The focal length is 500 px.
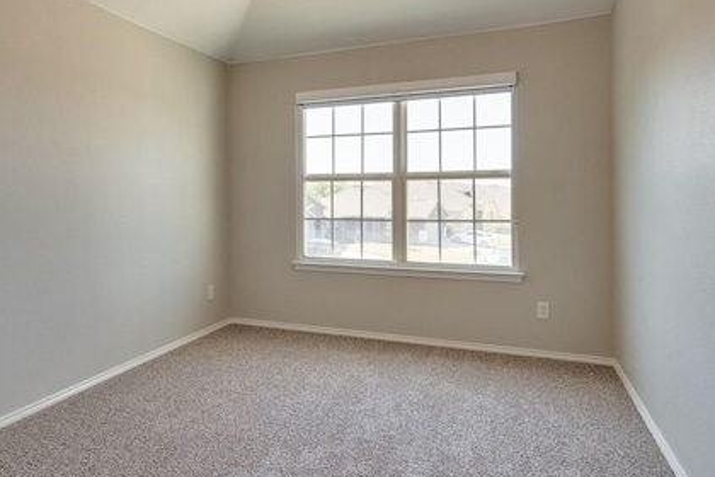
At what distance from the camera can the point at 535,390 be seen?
10.8ft

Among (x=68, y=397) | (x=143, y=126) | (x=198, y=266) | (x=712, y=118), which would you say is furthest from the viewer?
(x=198, y=266)

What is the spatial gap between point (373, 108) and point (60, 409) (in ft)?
10.3

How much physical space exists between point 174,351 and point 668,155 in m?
3.36

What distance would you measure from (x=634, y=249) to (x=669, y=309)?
720 mm

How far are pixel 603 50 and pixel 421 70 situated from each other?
1.26m

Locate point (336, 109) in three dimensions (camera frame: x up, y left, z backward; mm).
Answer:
(1137, 201, -4279)

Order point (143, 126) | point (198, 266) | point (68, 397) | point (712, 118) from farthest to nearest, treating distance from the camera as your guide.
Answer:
1. point (198, 266)
2. point (143, 126)
3. point (68, 397)
4. point (712, 118)

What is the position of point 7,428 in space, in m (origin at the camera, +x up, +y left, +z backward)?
(-0.99, 1.83, -2.48)

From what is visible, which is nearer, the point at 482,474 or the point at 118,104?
the point at 482,474

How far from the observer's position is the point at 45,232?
8.87ft

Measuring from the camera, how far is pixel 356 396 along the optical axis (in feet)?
10.2

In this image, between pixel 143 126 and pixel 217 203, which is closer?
pixel 143 126

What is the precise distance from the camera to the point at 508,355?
155 inches

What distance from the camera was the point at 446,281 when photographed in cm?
406

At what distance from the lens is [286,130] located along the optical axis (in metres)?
4.32

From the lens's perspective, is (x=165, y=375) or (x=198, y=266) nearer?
(x=165, y=375)

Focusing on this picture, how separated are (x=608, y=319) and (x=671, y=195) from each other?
1653mm

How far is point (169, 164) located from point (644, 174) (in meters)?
3.12

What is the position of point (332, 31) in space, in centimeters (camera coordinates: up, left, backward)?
(169, 21, -391)

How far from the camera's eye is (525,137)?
3.79m

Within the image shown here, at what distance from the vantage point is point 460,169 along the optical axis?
13.1 ft

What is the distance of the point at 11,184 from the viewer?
8.11 feet
